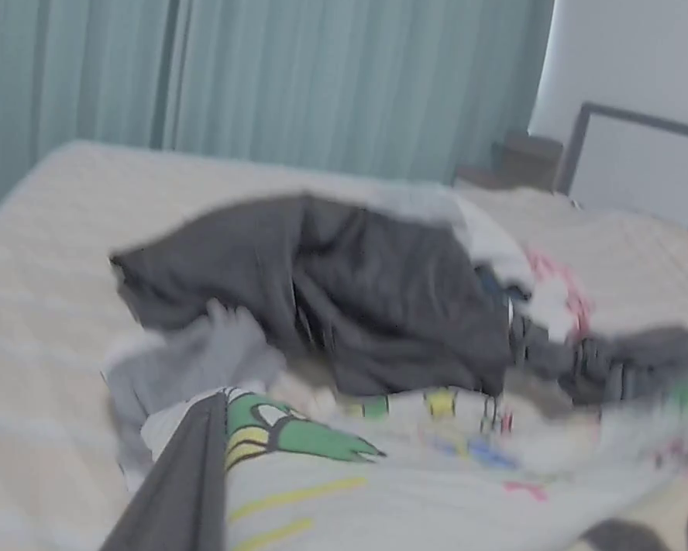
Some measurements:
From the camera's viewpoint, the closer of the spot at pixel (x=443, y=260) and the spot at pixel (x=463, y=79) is the spot at pixel (x=443, y=260).
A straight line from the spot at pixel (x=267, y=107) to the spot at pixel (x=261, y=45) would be 220 mm long.
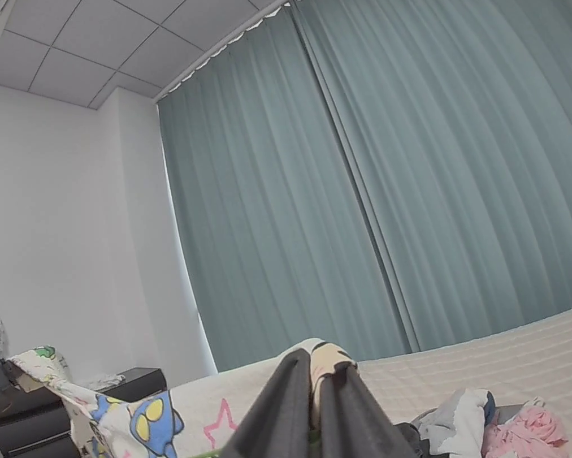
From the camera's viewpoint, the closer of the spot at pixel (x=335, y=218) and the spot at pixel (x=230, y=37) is the spot at pixel (x=335, y=218).
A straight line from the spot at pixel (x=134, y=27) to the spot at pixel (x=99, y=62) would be 466 mm long.
